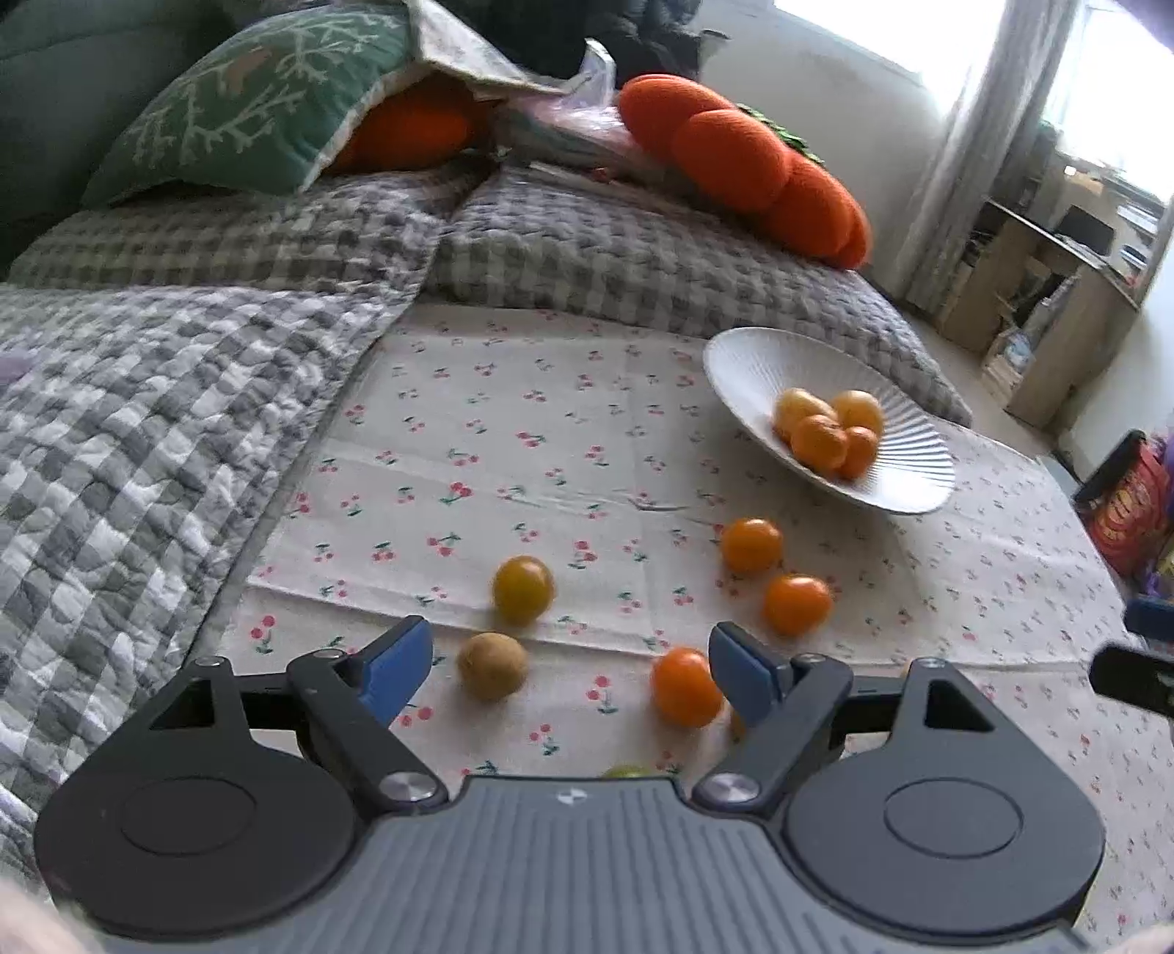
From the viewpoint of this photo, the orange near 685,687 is 21.4 centimeters away.
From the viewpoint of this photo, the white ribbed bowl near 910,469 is 35.7 centimeters away.
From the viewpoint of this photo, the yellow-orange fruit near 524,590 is 23.7 centimeters away.
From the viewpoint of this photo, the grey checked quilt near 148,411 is 20.7 centimeters away.
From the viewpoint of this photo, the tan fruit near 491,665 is 21.1 centimeters away.
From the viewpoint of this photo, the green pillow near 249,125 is 33.0 centimeters away.
